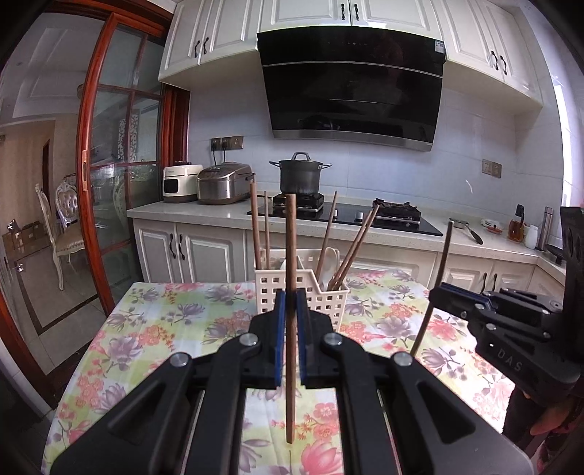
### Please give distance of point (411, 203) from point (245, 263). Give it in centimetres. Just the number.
100.4

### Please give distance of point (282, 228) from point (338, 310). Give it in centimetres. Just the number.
49.4

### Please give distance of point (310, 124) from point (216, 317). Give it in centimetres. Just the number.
106.7

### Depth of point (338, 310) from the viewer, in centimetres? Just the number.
35.5

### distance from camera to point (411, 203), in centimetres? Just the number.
119.7

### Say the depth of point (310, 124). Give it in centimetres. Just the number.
110.2

